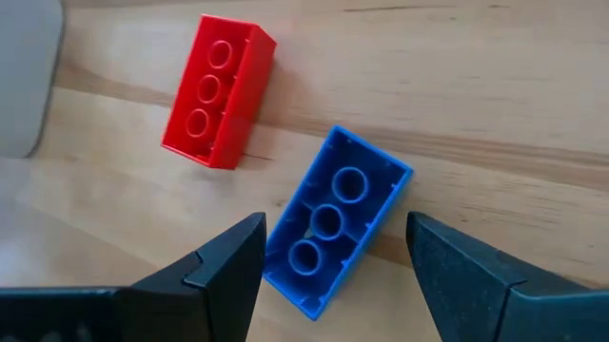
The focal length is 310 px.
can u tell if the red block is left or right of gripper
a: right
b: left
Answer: b: left
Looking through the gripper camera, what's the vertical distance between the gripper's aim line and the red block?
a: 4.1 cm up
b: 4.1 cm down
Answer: a: 4.1 cm up
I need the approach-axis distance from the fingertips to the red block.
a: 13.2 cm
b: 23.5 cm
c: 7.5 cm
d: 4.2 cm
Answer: d: 4.2 cm
